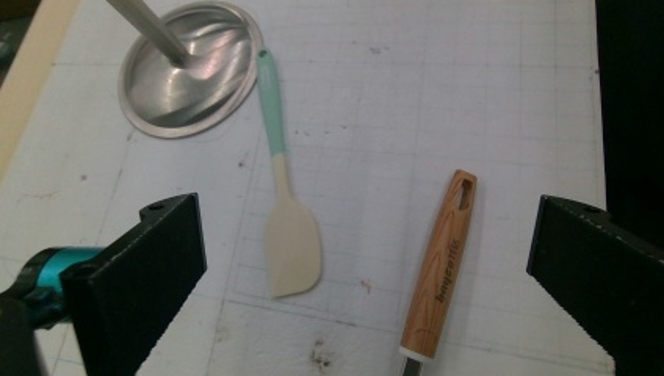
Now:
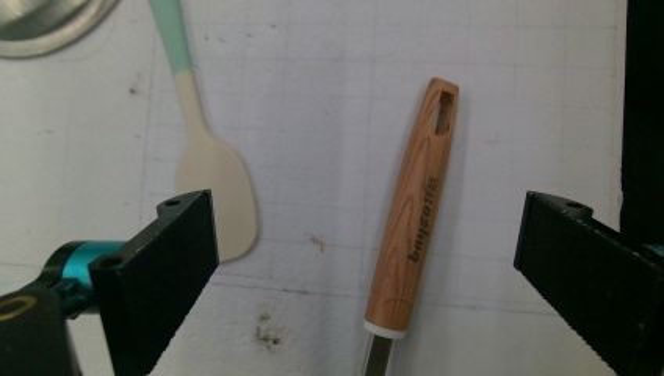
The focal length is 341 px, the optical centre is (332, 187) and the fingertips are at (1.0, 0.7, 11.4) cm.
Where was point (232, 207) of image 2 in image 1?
[303, 252]
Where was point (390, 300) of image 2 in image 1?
[421, 329]
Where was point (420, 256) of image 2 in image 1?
[445, 298]
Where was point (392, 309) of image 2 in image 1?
[422, 337]
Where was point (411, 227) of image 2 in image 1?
[438, 275]
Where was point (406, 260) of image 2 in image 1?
[434, 300]
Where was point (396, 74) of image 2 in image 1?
[431, 165]
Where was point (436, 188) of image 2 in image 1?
[458, 248]
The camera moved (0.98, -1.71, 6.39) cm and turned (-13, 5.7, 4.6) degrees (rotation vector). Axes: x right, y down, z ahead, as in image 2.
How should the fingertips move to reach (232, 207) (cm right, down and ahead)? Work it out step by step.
Same point in image 1: (303, 252)
Lens distortion: small
Without the rotation = (303, 252) rotated by (13, -5.7, -4.6) degrees = (271, 178)
Disparity in x = 271 − 232 = 39 px
Pixels from centre = 271 − 332 = -61 px
Depth = (focal length × move right − pixels from centre × move ahead) / disparity = (341 × 0.98 − (-61) × 6.39) / 39 = (334.18 − (-389.79)) / 39 = 723.97 / 39 = 18.6 cm
Right of the camera = (x − centre x) × depth / focal length = (232 − 332) × 18.6 / 341 = -5.5 cm
Down from the camera = (y − centre y) × depth / focal length = (207 − 187) × 18.6 / 341 = 1.1 cm
From the fingertips = (right, down, depth) − fingertips = (-5.5, 1.1, 18.6) − (1.0, 0.7, 11.4) = (-6.5, 0.4, 7.2) cm
Between the fingers? no
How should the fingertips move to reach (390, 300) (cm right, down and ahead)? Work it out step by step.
Same point in image 1: (421, 329)
Lens distortion: small
Without the rotation = (421, 329) rotated by (13, -5.7, -4.6) degrees = (388, 237)
Disparity in y = 237 − 300 = -63 px
Pixels from centre = 237 − 187 = 50 px
Depth = (focal length × move down − pixels from centre × move ahead) / disparity = (341 × (-1.71) − 50 × 6.39) / (-63) = (-583.11 − 319.5) / (-63) = -902.61 / (-63) = 14.3 cm
Right of the camera = (x − centre x) × depth / focal length = (390 − 332) × 14.3 / 341 = 2.4 cm
Down from the camera = (y − centre y) × depth / focal length = (300 − 187) × 14.3 / 341 = 4.7 cm
From the fingertips = (right, down, depth) − fingertips = (2.4, 4.7, 14.3) − (1.0, 0.7, 11.4) = (1.4, 4.0, 2.9) cm
Between the fingers? no
